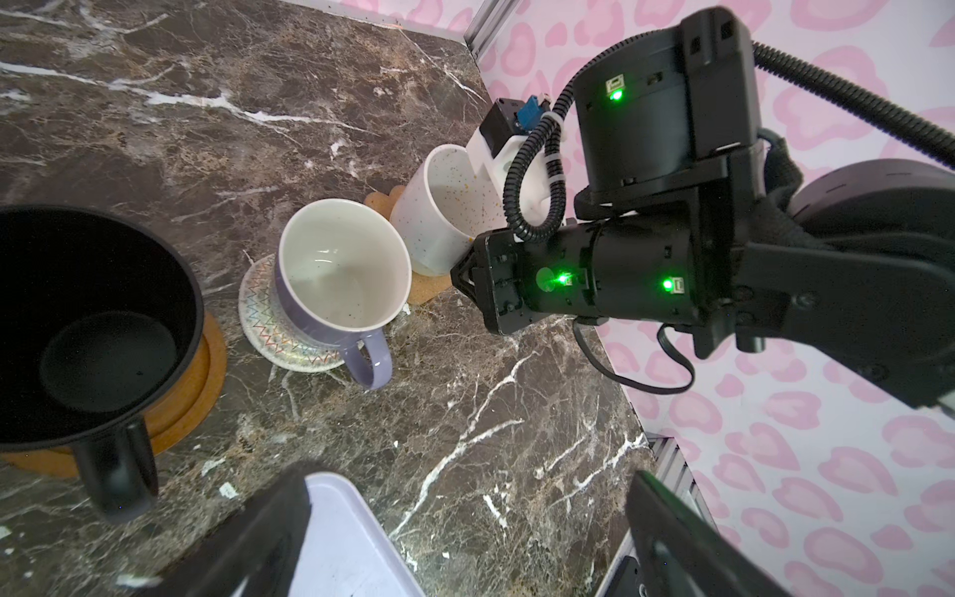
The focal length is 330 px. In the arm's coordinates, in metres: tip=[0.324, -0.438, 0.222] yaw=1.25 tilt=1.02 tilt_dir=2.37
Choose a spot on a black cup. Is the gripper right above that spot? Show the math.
Black cup: pixel (93, 332)
Spot straight below the gripper: (299, 470)
Error right in the image ≈ -0.130 m
Error up in the image ≈ 0.074 m
Image right, in the arm's axes = (cos(yaw), sin(yaw)) = (cos(1.25), sin(1.25)) = (0.315, 0.949)
Image up, in the arm's axes = (-sin(yaw), cos(yaw)) = (-0.949, 0.315)
Move = error right × image right + error up × image up = -0.130 × (0.315, 0.949) + 0.074 × (-0.949, 0.315) = (-0.111, -0.100) m
Goal = tip + move = (0.324, -0.438) + (-0.111, -0.100) = (0.213, -0.538) m
Distance to move = √((-0.111)² + (-0.100)²) = 0.149 m
Lined up (within 0.02 m)? 0.149 ≥ 0.02, so no
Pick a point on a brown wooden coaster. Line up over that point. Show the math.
Brown wooden coaster: pixel (197, 381)
Spot straight below the gripper: (299, 470)
Error right in the image ≈ -0.074 m
Error up in the image ≈ 0.052 m
Image right, in the arm's axes = (cos(yaw), sin(yaw)) = (cos(1.25), sin(1.25)) = (0.315, 0.949)
Image up, in the arm's axes = (-sin(yaw), cos(yaw)) = (-0.949, 0.315)
Move = error right × image right + error up × image up = -0.074 × (0.315, 0.949) + 0.052 × (-0.949, 0.315) = (-0.073, -0.054) m
Goal = tip + move = (0.324, -0.438) + (-0.073, -0.054) = (0.251, -0.492) m
Distance to move = √((-0.073)² + (-0.054)²) = 0.091 m
Lined up before moving (within 0.02 m)? 0.091 ≥ 0.02, so no
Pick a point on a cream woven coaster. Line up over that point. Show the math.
Cream woven coaster: pixel (259, 309)
Spot straight below the gripper: (299, 470)
Error right in the image ≈ -0.049 m
Error up in the image ≈ 0.107 m
Image right, in the arm's axes = (cos(yaw), sin(yaw)) = (cos(1.25), sin(1.25)) = (0.315, 0.949)
Image up, in the arm's axes = (-sin(yaw), cos(yaw)) = (-0.949, 0.315)
Move = error right × image right + error up × image up = -0.049 × (0.315, 0.949) + 0.107 × (-0.949, 0.315) = (-0.117, -0.013) m
Goal = tip + move = (0.324, -0.438) + (-0.117, -0.013) = (0.207, -0.451) m
Distance to move = √((-0.117)² + (-0.013)²) = 0.118 m
Lined up before moving (within 0.02 m)? 0.118 ≥ 0.02, so no
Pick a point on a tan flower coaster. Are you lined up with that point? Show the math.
Tan flower coaster: pixel (429, 289)
Spot straight below the gripper: (299, 470)
Error right in the image ≈ 0.098 m
Error up in the image ≈ 0.160 m
Image right, in the arm's axes = (cos(yaw), sin(yaw)) = (cos(1.25), sin(1.25)) = (0.315, 0.949)
Image up, in the arm's axes = (-sin(yaw), cos(yaw)) = (-0.949, 0.315)
Move = error right × image right + error up × image up = 0.098 × (0.315, 0.949) + 0.160 × (-0.949, 0.315) = (-0.121, 0.143) m
Goal = tip + move = (0.324, -0.438) + (-0.121, 0.143) = (0.203, -0.295) m
Distance to move = √((-0.121)² + 0.143²) = 0.187 m
Lined up (within 0.02 m)? 0.187 ≥ 0.02, so no
